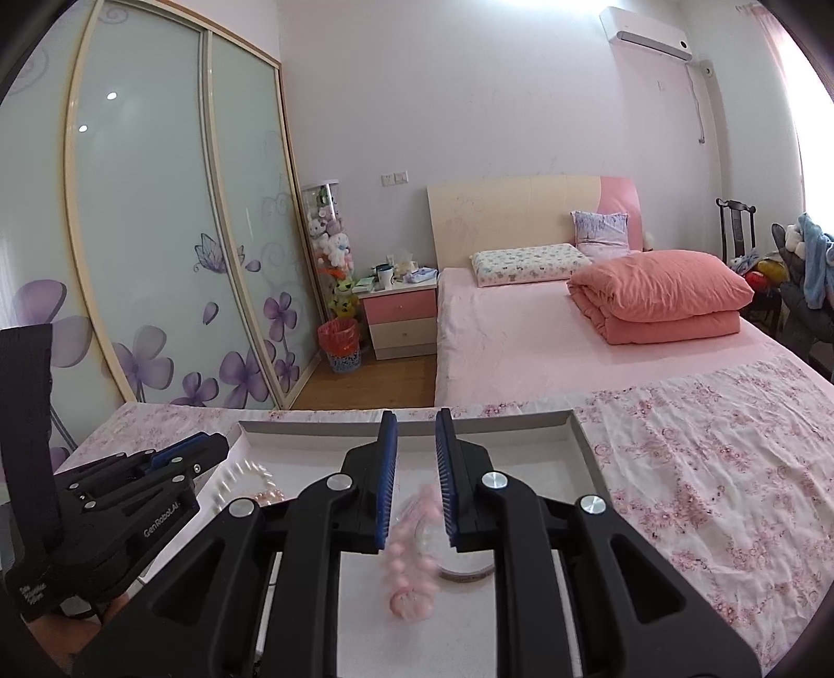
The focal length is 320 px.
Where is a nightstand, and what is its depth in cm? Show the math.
Position in the image: (401, 314)
Edge pixels: (396, 282), (406, 356)
Size in the image = √((406 − 396)² + (356 − 282)²) = 75 px
Real size ≈ 46.1 cm
Depth = focal length × real size / size in the image = 320 × 46.1 / 75 = 196.7 cm
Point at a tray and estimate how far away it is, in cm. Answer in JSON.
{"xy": [546, 450], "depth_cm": 24.4}
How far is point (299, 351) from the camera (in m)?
1.947
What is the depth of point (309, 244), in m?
2.123
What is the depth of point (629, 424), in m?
0.250
